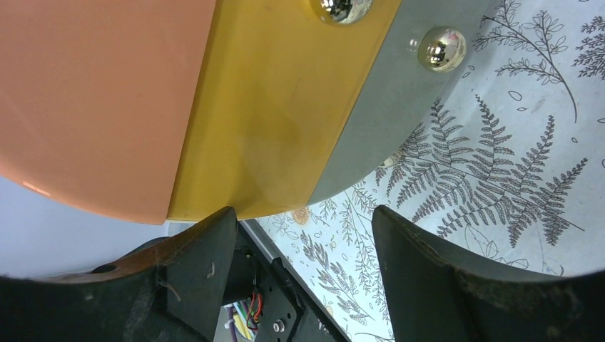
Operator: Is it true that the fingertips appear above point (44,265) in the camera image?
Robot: Yes.
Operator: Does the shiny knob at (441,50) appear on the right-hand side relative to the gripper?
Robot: yes
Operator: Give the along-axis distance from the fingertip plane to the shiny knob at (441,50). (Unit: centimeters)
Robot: 5.0 cm ahead.
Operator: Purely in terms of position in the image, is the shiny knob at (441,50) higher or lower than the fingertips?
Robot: The shiny knob at (441,50) is higher in the image.
